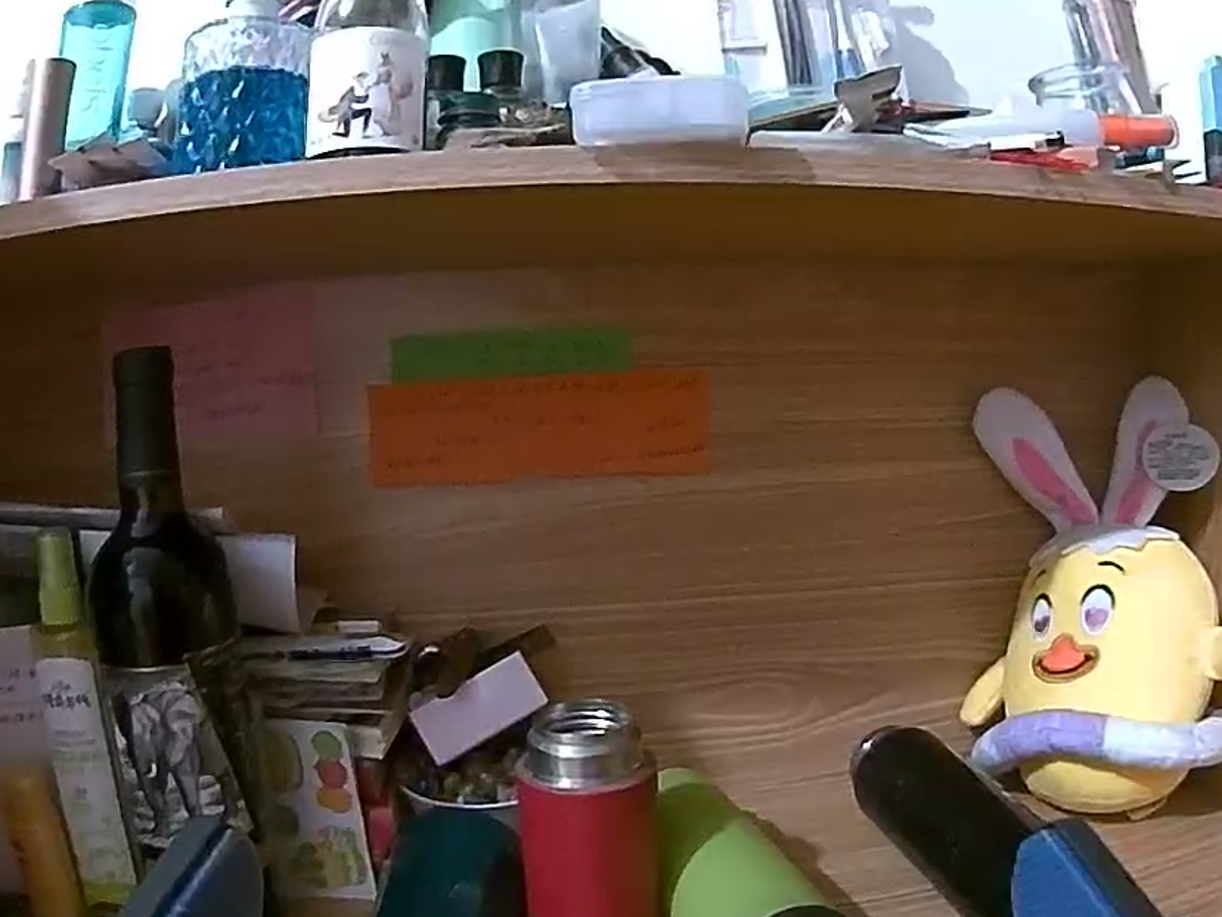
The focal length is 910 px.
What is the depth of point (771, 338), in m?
0.558
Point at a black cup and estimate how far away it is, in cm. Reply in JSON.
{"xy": [946, 832], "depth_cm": 42.2}
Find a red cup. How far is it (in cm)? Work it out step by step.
Location: (586, 869)
Edge pixels: (522, 849), (656, 844)
Apparent size = √((656 − 522)² + (849 − 844)²) = 134 px
True size ≈ 5.8 cm
Depth = focal length × true size / apparent size = 910 × 5.8 / 134 = 39.4 cm
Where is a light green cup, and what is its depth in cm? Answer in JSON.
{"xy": [747, 900], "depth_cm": 35.4}
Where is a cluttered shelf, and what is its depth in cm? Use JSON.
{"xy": [611, 183], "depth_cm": 32.2}
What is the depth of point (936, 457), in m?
0.586
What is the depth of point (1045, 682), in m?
0.507
